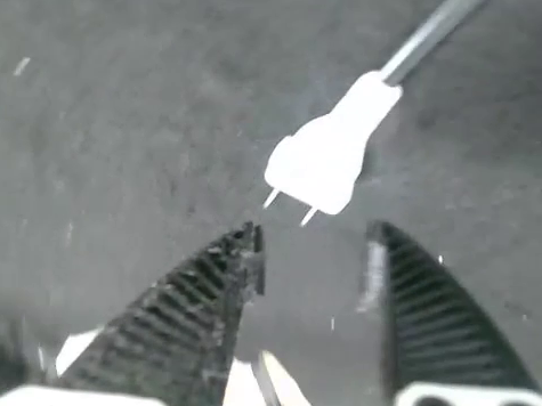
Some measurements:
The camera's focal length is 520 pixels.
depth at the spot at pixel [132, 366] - 8.9 centimeters
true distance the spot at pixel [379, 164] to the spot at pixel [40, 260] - 15.3 centimeters
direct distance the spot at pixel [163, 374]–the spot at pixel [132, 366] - 0.6 centimeters
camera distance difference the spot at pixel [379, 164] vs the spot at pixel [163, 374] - 6.2 centimeters
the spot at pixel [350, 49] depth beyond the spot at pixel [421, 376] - 4.0 centimeters
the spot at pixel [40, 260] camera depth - 22.6 centimeters
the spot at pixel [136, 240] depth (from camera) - 20.1 centimeters
